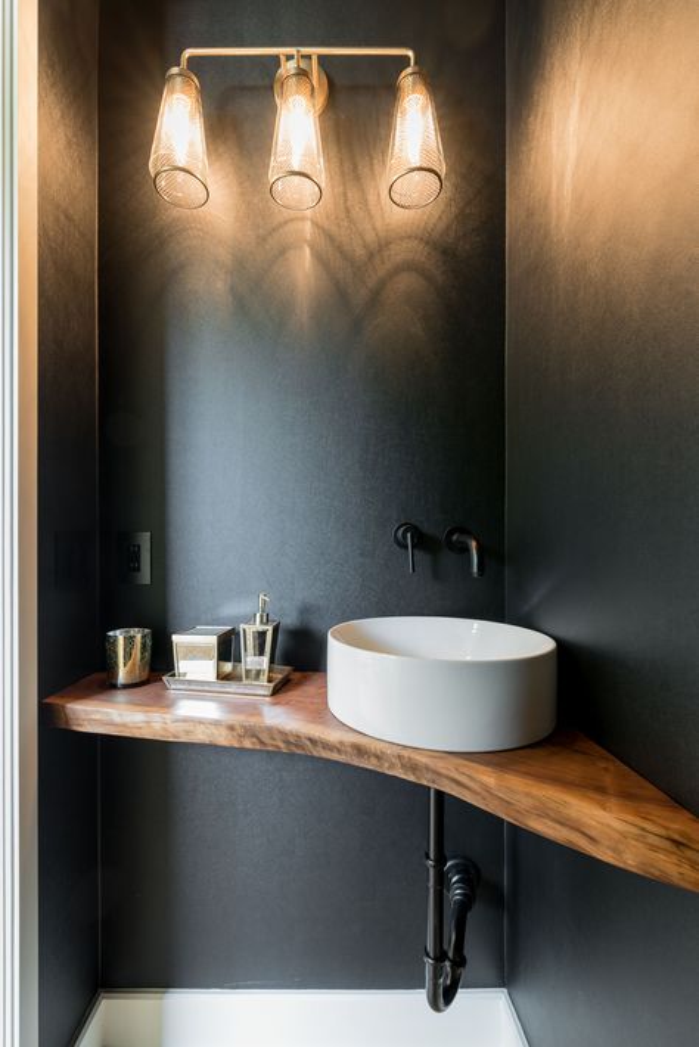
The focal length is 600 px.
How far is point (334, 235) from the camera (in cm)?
127.9
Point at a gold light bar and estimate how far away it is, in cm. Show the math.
Pixel: (298, 131)
Edge pixels: (157, 131), (437, 131)
Span in the image = 437 - 157 = 280 px
Actual span ≈ 52.4 cm
Depth = focal length · actual span / span in the image = 600 · 52.4 / 280 = 112.3 cm
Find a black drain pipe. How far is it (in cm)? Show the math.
Pixel: (460, 907)
Edge pixels: (437, 789), (446, 1007)
Span in the image = √((446 - 437)² + (1007 - 789)²) = 218 px
Actual span ≈ 40.0 cm
Depth = focal length · actual span / span in the image = 600 · 40.0 / 218 = 110.1 cm
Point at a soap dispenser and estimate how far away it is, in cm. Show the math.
Pixel: (258, 643)
Edge pixels: (252, 682), (264, 593)
Span in the image = √((264 - 252)² + (682 - 593)²) = 90 px
Actual span ≈ 17.0 cm
Depth = focal length · actual span / span in the image = 600 · 17.0 / 90 = 113.3 cm
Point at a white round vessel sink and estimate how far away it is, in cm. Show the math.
Pixel: (443, 683)
Edge pixels: (328, 671), (555, 695)
Span in the image = √((555 - 328)² + (695 - 671)²) = 228 px
Actual span ≈ 33.2 cm
Depth = focal length · actual span / span in the image = 600 · 33.2 / 228 = 87.4 cm
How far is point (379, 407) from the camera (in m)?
1.284
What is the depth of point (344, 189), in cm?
127.3
